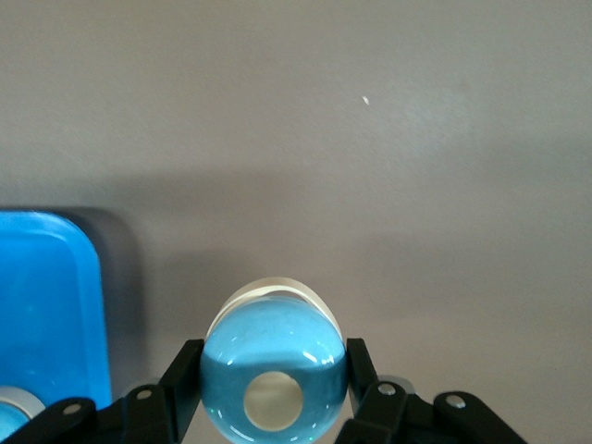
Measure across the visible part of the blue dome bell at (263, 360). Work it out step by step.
True size ≈ 5.5 cm
Edges: (201, 360), (346, 360)
Size in pixels = 346 - 201 = 145 px
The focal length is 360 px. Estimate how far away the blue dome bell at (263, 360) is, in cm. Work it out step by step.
Distance = focal length · true size / size in pixels = 360 · 5.5 / 145 = 13.7 cm
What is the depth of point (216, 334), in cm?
13.3
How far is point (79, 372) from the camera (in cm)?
27.9
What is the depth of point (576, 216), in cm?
27.4
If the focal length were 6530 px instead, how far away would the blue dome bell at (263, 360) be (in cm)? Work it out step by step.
Distance = focal length · true size / size in pixels = 6530 · 5.5 / 145 = 247.7 cm
